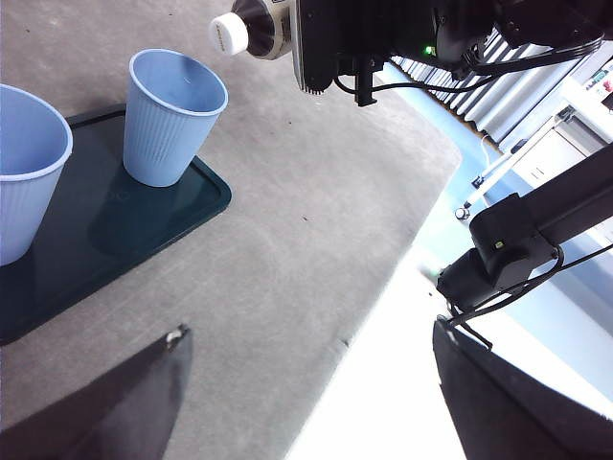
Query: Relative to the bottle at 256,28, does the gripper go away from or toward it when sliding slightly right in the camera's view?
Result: Away from.
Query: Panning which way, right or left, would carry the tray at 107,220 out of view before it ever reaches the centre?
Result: Right.
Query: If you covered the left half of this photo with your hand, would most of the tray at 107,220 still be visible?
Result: No.
